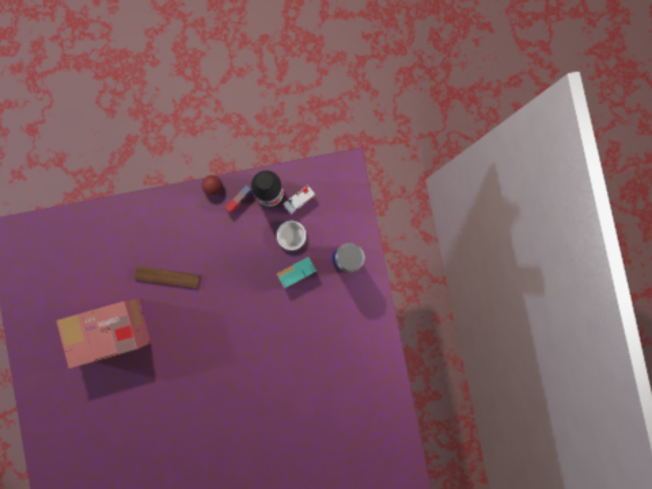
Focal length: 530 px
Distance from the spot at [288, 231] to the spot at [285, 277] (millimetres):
102 millimeters
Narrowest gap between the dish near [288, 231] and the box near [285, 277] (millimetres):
26 millimeters
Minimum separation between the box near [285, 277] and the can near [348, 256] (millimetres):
38 millimeters
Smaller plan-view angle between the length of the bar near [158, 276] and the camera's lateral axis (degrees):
8 degrees
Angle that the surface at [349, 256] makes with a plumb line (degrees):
90 degrees
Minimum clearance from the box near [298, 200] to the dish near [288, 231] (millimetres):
15 millimeters
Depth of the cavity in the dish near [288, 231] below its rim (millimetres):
16 millimeters
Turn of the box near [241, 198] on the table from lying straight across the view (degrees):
46 degrees
